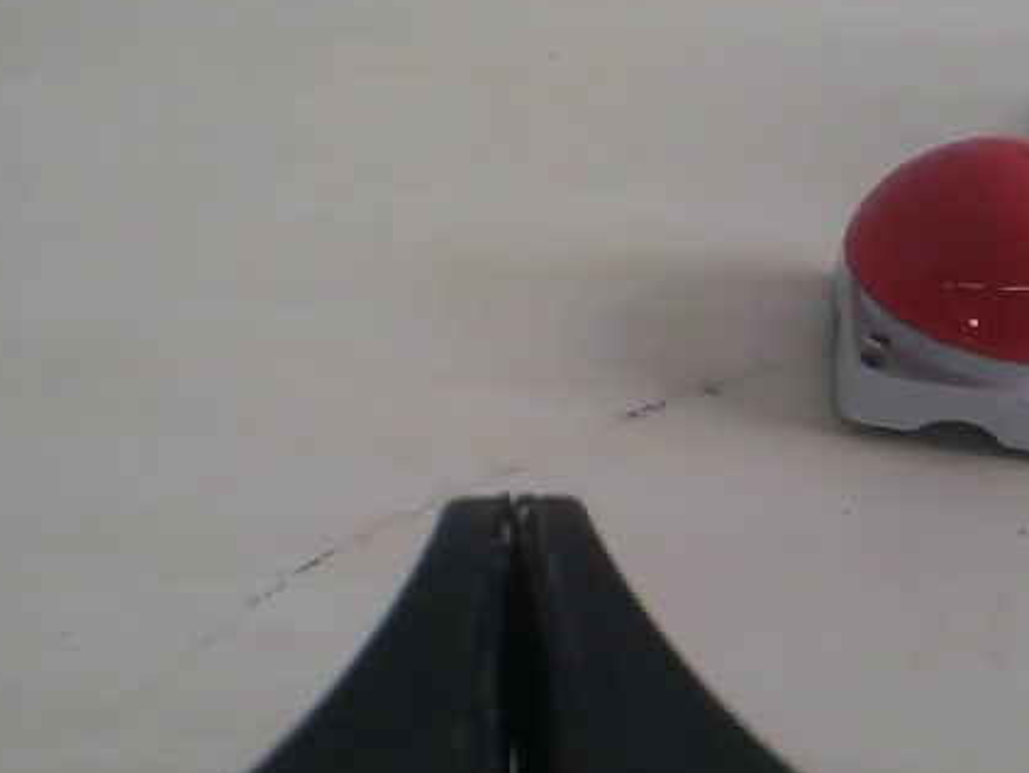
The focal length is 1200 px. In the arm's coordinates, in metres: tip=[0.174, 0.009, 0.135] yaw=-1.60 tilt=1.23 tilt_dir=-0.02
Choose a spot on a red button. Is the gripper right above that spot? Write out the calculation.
Red button: pixel (1003, 252)
Where the gripper would land: below the image
Gap right in the image ≈ 0.136 m
Gap up in the image ≈ 0.193 m
Image right, in the arm's axes = (cos(yaw), sin(yaw)) = (cos(-1.60), sin(-1.60)) = (-0.029, -1.000)
Image up, in the arm's axes = (-sin(yaw), cos(yaw)) = (1.000, -0.029)
Move = gap right × image right + gap up × image up = 0.136 × (-0.029, -1.000) + 0.193 × (1.000, -0.029) = (0.189, -0.142) m
Target = tip + move = (0.174, 0.009) + (0.189, -0.142) = (0.363, -0.133) m
Distance to move = √(0.189² + (-0.142)²) = 0.236 m
Lined up (within 0.02 m)? 0.236 ≥ 0.02, so no
